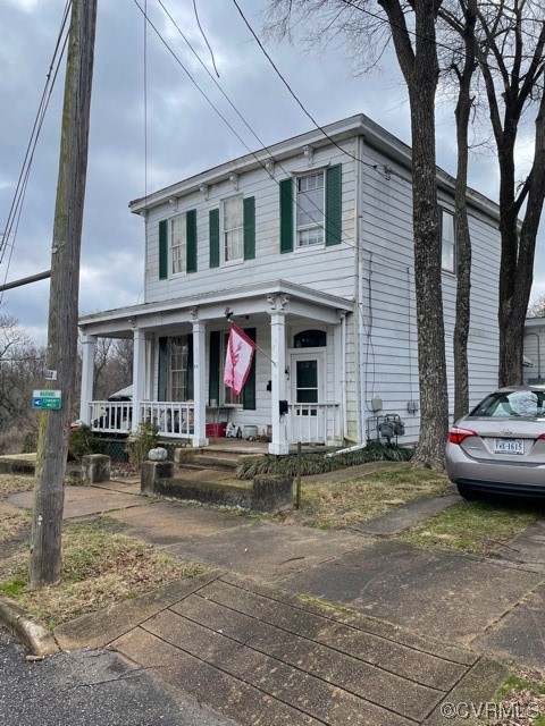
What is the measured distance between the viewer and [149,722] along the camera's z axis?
9.16 ft

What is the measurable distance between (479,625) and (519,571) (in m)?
1.18

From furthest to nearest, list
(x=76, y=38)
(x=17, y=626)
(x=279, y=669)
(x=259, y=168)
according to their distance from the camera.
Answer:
1. (x=259, y=168)
2. (x=76, y=38)
3. (x=17, y=626)
4. (x=279, y=669)

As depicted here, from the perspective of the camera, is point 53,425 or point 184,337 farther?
point 184,337

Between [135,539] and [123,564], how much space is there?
2.80ft

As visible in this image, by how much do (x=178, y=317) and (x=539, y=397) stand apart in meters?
7.58

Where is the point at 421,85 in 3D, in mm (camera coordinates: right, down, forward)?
(2555, -4751, 9602)

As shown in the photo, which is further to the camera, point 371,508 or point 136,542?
point 371,508

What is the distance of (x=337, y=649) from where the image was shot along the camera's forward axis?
3316mm

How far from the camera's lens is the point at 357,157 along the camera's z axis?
11352mm

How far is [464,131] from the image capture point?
11.5 metres

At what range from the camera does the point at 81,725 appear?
279 centimetres

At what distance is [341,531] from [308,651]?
2574 millimetres

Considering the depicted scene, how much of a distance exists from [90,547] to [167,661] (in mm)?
2275

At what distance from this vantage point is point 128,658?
3.45 metres

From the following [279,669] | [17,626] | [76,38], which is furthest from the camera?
[76,38]

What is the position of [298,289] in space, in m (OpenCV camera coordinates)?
(0.46, -1.31, 10.05)

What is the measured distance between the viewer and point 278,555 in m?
5.09

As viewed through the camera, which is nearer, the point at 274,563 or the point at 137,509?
the point at 274,563

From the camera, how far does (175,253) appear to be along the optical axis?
15141 millimetres

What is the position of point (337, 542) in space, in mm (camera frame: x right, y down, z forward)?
(632, 1743, 5434)

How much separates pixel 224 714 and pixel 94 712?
0.68m

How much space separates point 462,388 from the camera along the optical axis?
424 inches
